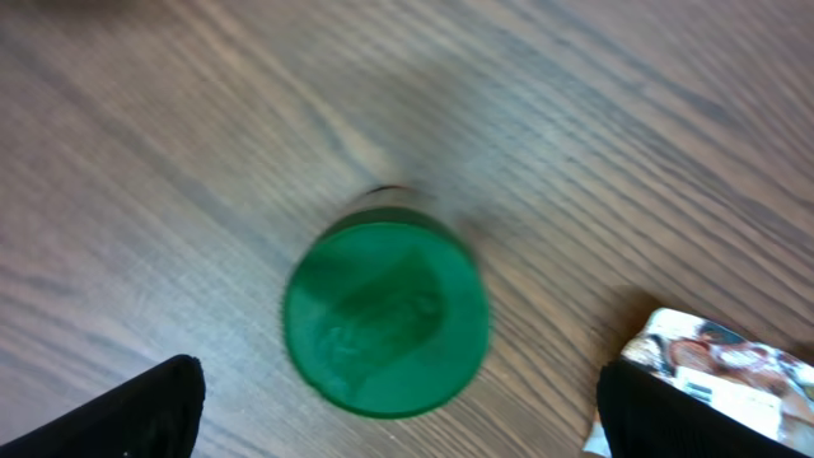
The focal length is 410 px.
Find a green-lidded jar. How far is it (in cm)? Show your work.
Pixel: (386, 303)
Edges: (319, 238), (465, 385)
Span in the image = √((465 − 319)² + (385 − 238)²) = 207 px
True span ≈ 6.3 cm
Distance from the camera = focal length × true span / span in the image = 410 × 6.3 / 207 = 12.5 cm
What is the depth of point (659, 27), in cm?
18.5
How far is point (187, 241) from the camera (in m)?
0.213
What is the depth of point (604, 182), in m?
0.199
